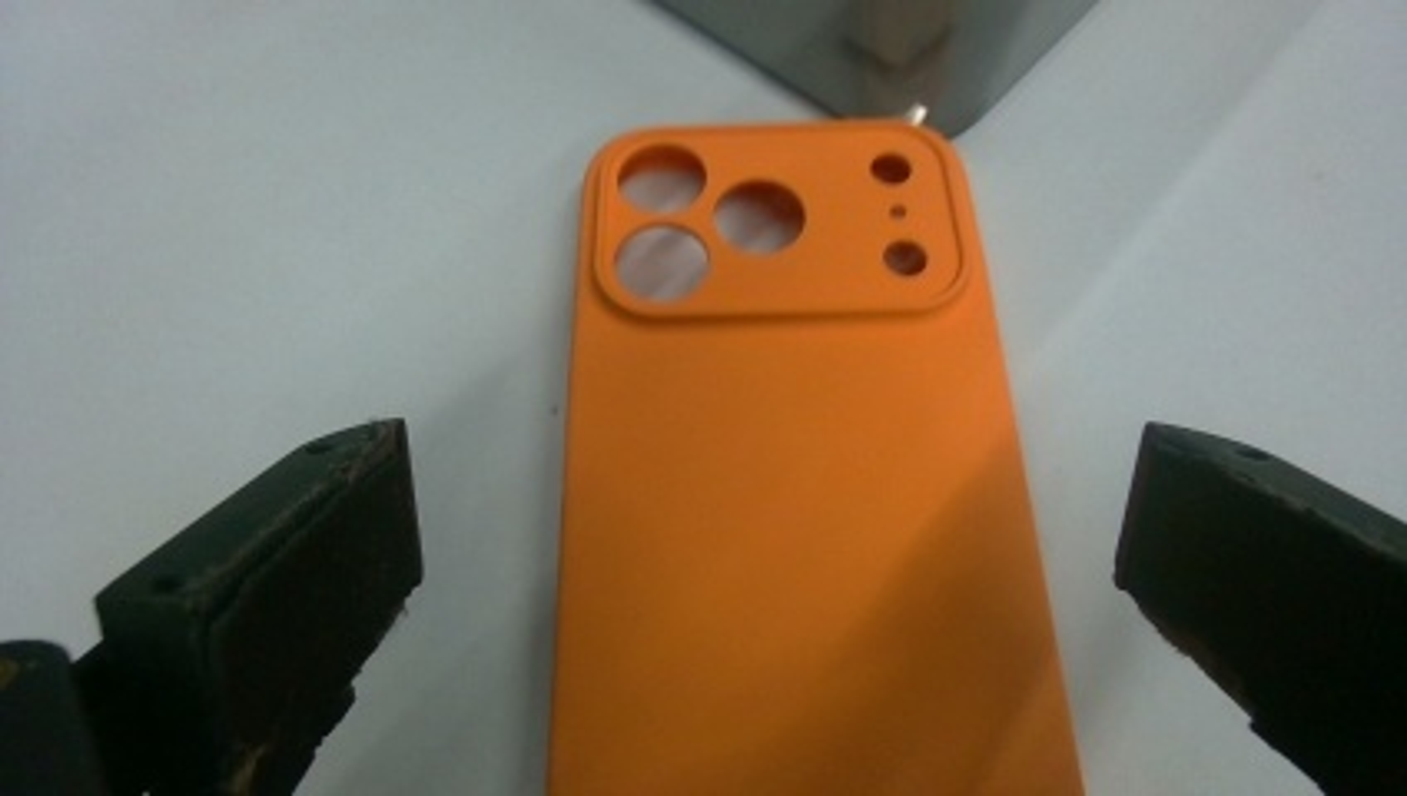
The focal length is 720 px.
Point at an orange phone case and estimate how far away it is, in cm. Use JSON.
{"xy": [808, 638], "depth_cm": 10.7}
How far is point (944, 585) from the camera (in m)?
0.11
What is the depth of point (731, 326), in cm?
12.6
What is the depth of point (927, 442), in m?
0.12
